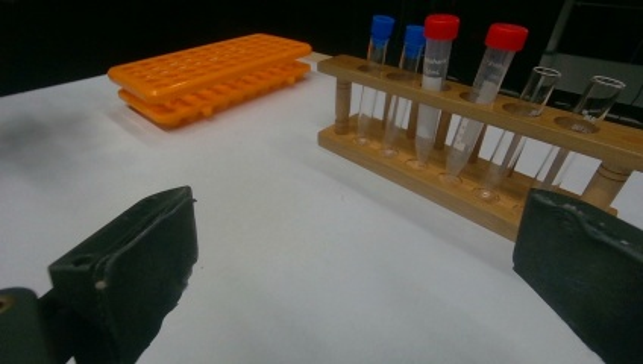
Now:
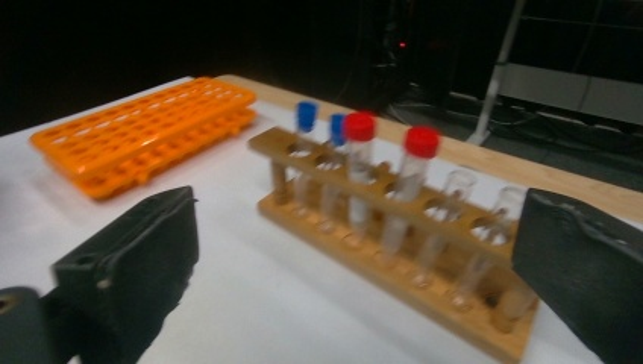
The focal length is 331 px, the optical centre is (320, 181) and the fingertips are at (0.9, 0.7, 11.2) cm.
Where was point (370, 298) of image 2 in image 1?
[434, 213]
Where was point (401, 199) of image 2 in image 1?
[476, 101]
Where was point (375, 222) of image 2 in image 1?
[437, 151]
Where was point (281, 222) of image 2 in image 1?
[340, 151]
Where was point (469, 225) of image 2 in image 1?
[551, 121]
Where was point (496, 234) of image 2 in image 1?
[581, 127]
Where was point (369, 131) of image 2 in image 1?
[451, 29]
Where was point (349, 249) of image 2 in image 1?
[412, 170]
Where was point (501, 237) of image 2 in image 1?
[587, 129]
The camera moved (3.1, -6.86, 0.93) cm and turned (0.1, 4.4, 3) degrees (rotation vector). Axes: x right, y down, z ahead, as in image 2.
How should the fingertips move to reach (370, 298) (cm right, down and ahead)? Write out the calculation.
In image 1: (434, 213)
Lens distortion: small
Corrected for the turn = (434, 213) rotated by (-0.1, -4.4, -3) degrees = (408, 208)
Disparity in y = 208 - 298 = -90 px
Pixels from centre = 208 - 181 = 27 px
Depth = (focal length * move down - pixels from centre * move ahead) / disparity = (331 * (-6.86) - 27 * 0.93) / (-90) = (-2270.66 - 25.11) / (-90) = -2295.77 / (-90) = 25.5 cm
Right of the camera = (x - centre x) * depth / focal length = (370 - 320) * 25.5 / 331 = 3.9 cm
Down from the camera = (y - centre y) * depth / focal length = (298 - 181) * 25.5 / 331 = 9.0 cm
From the fingertips = (right, down, depth) - fingertips = (3.9, 9.0, 25.5) - (0.9, 0.7, 11.2) = (3.0, 8.3, 14.3) cm
Between the fingers? no
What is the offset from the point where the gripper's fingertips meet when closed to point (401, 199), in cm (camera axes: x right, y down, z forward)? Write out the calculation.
In image 1: (476, 101)
Lens distortion: small
Corrected for the turn = (476, 101) rotated by (-0.1, -4.4, -3) degrees = (442, 97)
Disparity in y = 97 - 199 = -102 px
Pixels from centre = 97 - 181 = -84 px
Depth = (focal length * move down - pixels from centre * move ahead) / disparity = (331 * (-6.86) - (-84) * 0.93) / (-102) = (-2270.66 - (-78.12)) / (-102) = -2192.54 / (-102) = 21.5 cm
Right of the camera = (x - centre x) * depth / focal length = (401 - 320) * 21.5 / 331 = 5.3 cm
Down from the camera = (y - centre y) * depth / focal length = (199 - 181) * 21.5 / 331 = 1.2 cm
From the fingertips = (right, down, depth) - fingertips = (5.3, 1.2, 21.5) - (0.9, 0.7, 11.2) = (4.4, 0.5, 10.3) cm
Between the fingers? no
